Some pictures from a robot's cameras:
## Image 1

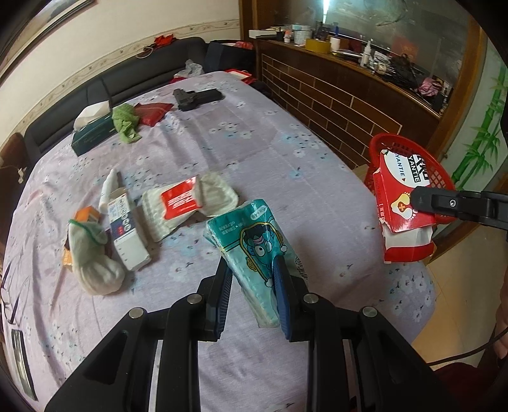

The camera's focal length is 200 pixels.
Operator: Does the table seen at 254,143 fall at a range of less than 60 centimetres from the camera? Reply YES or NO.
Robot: YES
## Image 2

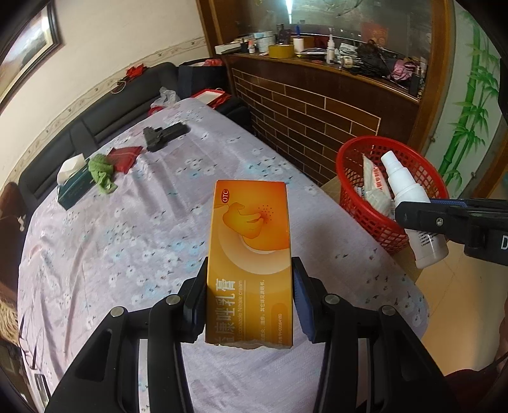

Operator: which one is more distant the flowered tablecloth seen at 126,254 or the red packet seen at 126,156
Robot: the red packet
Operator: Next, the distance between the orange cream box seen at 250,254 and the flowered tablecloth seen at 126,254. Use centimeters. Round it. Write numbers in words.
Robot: twenty-six centimetres
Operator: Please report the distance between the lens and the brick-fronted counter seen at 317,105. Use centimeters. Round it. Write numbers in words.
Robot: sixty centimetres
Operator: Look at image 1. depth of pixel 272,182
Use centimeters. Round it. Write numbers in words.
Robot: twenty-seven centimetres
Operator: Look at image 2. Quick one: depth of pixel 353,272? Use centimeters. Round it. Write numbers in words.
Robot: twenty centimetres
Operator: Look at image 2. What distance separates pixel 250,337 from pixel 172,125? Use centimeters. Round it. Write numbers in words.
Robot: fifty-one centimetres
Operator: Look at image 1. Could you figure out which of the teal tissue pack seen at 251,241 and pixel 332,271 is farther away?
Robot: pixel 332,271
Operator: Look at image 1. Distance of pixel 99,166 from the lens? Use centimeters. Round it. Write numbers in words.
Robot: thirty-two centimetres
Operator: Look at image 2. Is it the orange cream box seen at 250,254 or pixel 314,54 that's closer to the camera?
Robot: the orange cream box seen at 250,254
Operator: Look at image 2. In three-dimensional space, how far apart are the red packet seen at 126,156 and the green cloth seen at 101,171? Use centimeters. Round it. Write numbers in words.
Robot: seven centimetres
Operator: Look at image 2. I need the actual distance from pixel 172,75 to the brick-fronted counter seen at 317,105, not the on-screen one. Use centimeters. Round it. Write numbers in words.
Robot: one hundred ten centimetres
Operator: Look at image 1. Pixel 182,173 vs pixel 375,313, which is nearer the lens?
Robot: pixel 375,313
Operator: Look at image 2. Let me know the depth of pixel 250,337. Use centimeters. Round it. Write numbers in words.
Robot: eight centimetres
